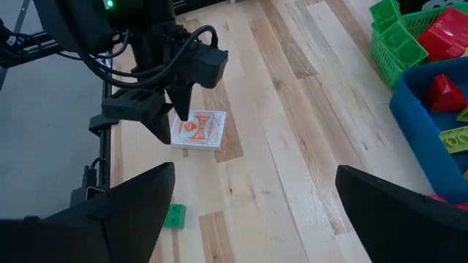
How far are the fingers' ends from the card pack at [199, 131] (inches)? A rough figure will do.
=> Something like 12 inches.
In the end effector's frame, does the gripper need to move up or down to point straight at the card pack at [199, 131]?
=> You'd move down.
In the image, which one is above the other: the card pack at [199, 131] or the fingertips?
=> The card pack at [199, 131] appears above the fingertips in the image.
